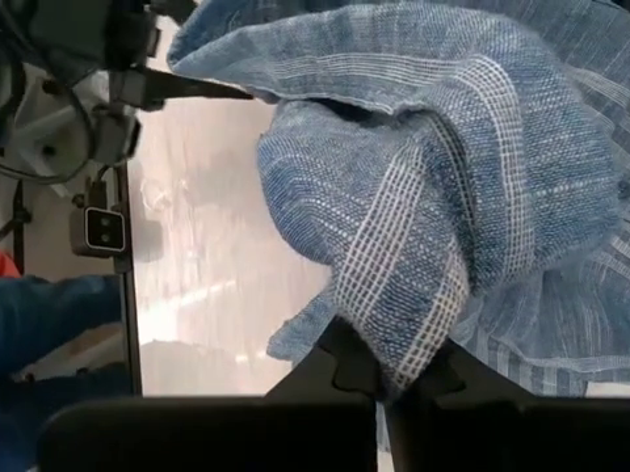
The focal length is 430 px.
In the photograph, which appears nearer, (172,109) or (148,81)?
(148,81)

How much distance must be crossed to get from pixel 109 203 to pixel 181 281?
0.128m

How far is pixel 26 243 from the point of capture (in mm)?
1971

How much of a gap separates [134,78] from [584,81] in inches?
10.74

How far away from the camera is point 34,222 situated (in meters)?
1.965

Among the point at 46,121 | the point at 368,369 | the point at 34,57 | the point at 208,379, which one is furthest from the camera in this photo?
the point at 46,121

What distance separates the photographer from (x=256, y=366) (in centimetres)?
38.6

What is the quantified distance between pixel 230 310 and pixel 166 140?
0.207 m

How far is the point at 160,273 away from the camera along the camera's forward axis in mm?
453

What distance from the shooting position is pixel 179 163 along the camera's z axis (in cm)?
46.3

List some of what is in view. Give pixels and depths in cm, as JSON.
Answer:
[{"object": "striped garment", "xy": [402, 333], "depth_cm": 7.5}]

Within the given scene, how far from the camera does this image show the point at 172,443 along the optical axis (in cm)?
3.5

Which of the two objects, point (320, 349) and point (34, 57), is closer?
point (320, 349)

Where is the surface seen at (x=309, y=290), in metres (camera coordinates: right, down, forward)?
(-0.005, 0.048, 0.373)

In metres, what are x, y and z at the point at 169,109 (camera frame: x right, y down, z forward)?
(-0.161, -0.141, 0.482)

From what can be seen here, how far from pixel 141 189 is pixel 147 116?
0.087 metres

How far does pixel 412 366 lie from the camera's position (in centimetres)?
6.9

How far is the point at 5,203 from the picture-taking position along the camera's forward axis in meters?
2.044
